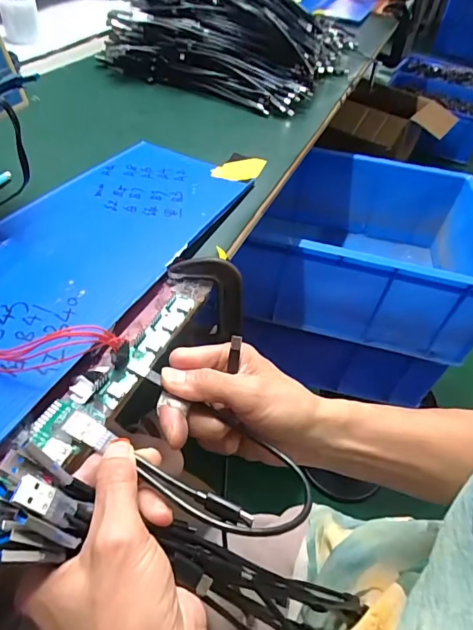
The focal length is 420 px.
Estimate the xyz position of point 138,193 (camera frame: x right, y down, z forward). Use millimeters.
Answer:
(-94, -118, 397)

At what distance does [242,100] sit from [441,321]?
1.414 feet

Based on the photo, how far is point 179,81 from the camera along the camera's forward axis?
0.592 metres

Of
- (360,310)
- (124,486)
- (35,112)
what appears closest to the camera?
(124,486)

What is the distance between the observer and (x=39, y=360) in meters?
0.253

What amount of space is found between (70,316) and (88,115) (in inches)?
15.20

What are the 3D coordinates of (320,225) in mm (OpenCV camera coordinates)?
(178, -192, 891)

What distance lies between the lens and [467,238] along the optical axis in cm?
72.1

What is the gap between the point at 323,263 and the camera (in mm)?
603

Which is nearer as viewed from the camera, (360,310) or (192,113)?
(192,113)

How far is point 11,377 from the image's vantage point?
0.244 metres

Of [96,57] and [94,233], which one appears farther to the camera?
[96,57]

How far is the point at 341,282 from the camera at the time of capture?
619mm

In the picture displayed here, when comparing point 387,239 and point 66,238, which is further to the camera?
point 387,239

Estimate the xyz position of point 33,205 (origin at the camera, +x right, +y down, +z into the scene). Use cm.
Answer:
(-17.7, -9.6, 35.7)

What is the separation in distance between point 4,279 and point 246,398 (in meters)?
0.194

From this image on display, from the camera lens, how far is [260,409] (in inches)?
9.88

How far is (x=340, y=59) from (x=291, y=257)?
42.5cm

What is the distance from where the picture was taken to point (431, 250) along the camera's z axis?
0.897 meters

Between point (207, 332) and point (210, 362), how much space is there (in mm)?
104

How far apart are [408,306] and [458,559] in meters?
0.429

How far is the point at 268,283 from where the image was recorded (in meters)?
0.640

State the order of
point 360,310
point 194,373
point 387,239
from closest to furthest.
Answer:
point 194,373 → point 360,310 → point 387,239
